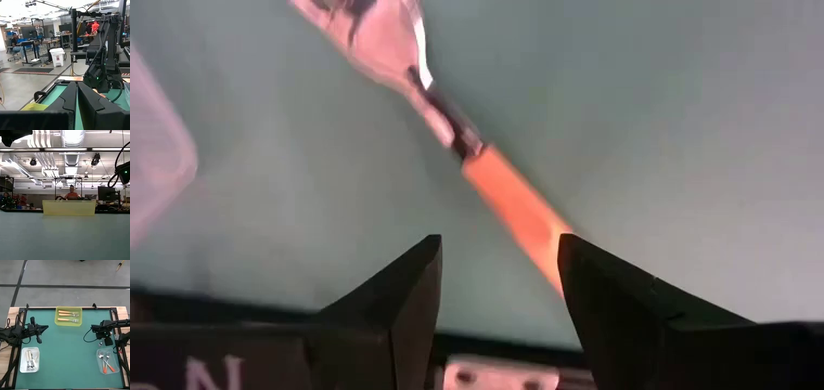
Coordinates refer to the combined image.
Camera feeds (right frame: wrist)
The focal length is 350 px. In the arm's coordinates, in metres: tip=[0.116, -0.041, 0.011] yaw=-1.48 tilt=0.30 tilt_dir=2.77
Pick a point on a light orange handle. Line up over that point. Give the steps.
Light orange handle: pixel (516, 211)
Spot straight below the gripper: (513, 213)
Error right in the picture ≈ 0.001 m
Error up in the picture ≈ 0.001 m
Picture right, in the arm's axes = (cos(yaw), sin(yaw)) = (cos(-1.48), sin(-1.48)) = (0.091, -0.996)
Picture up, in the arm's axes = (-sin(yaw), cos(yaw)) = (0.996, 0.091)
Move = error right × picture right + error up × picture up = 0.001 × (0.091, -0.996) + 0.001 × (0.996, 0.091) = (0.001, -0.001) m
Goal = tip + move = (0.116, -0.041) + (0.001, -0.001) = (0.117, -0.042) m
Length of the move = √(0.001² + (-0.001)²) = 0.001 m
Lined up already (within 0.02 m)? 0.001 < 0.02, so yes
